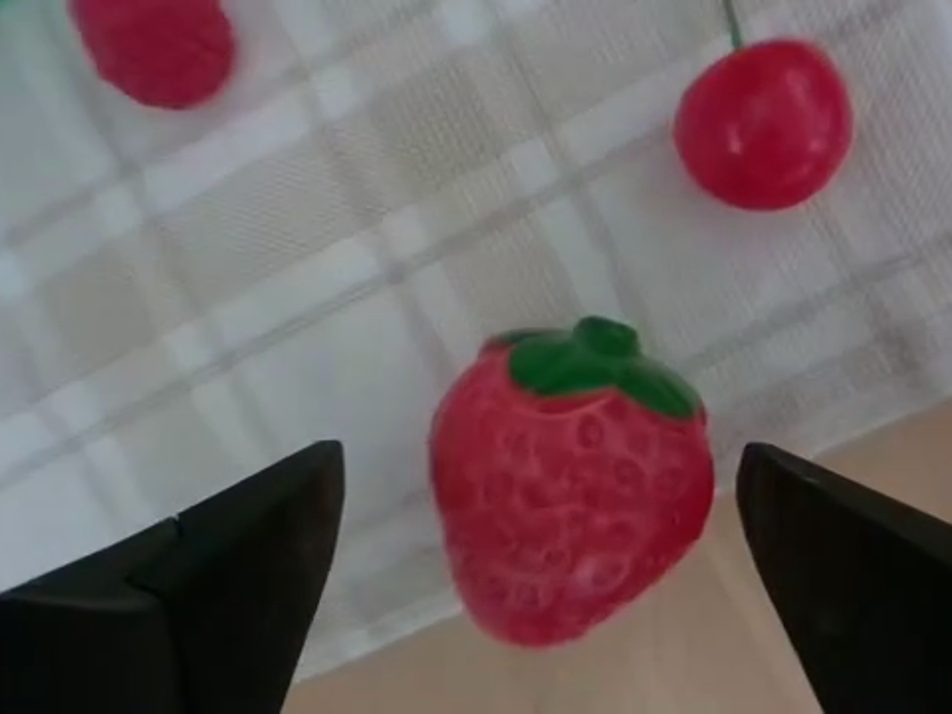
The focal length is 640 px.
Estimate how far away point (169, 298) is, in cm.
11.8
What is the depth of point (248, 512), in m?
0.078
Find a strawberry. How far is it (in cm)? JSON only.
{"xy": [574, 486], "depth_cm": 7.8}
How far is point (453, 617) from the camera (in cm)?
12.2
